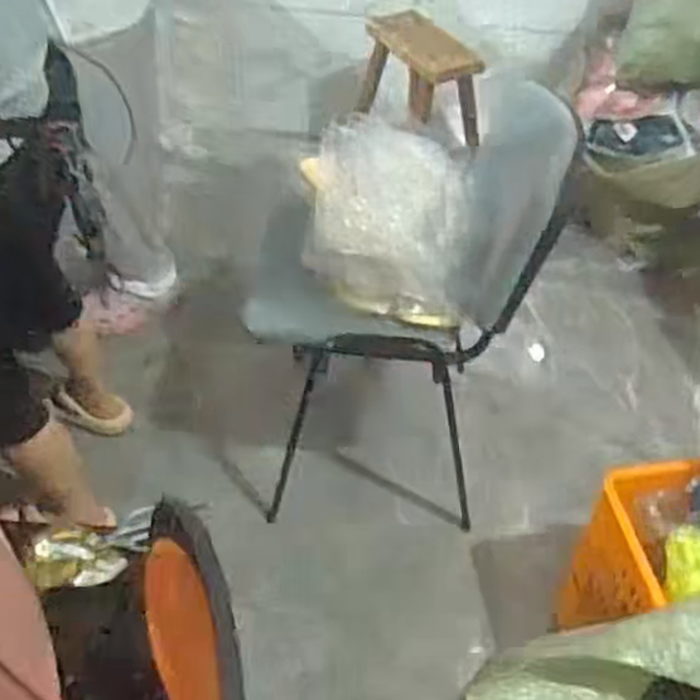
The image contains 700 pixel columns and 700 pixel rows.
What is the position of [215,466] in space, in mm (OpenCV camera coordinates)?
(-255, 229, 1618)

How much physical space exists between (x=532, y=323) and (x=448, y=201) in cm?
70.8

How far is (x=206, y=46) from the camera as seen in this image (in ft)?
8.74

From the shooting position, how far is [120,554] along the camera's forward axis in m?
1.25

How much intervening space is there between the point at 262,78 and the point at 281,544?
135.2 centimetres

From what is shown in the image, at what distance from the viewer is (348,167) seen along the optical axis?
140.1 cm

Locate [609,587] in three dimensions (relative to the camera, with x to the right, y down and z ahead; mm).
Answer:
(394, 360, 1204)

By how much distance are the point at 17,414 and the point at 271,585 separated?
50.1 cm

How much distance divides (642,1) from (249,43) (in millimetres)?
982

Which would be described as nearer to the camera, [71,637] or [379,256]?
[71,637]

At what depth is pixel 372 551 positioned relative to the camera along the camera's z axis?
4.951 feet

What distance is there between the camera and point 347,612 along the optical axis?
1461mm

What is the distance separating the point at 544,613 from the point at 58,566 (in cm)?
83.2

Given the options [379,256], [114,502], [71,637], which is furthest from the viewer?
[114,502]

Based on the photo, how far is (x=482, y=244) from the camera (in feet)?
4.49

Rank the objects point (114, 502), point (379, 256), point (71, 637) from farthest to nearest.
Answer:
point (114, 502) > point (379, 256) > point (71, 637)

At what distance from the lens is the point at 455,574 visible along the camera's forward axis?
4.911ft

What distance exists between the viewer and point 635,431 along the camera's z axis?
5.715 ft

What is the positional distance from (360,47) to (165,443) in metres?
1.22

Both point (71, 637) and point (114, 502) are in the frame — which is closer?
point (71, 637)

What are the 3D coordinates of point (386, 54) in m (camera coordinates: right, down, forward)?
(0.092, -0.664, 2.050)

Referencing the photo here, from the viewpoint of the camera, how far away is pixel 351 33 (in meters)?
2.29
